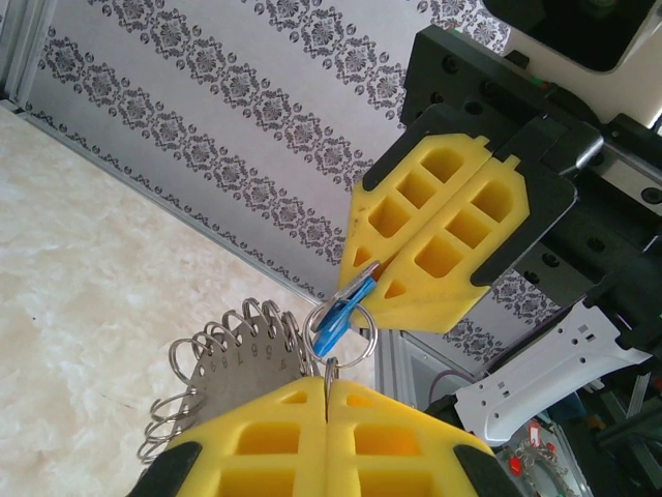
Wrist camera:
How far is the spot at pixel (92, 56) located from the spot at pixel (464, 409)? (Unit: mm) 723
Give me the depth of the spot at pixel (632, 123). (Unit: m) 0.123
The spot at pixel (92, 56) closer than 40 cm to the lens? no
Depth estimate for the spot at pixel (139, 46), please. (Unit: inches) 23.6
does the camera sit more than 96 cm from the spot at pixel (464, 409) no
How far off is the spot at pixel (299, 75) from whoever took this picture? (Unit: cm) 60.2
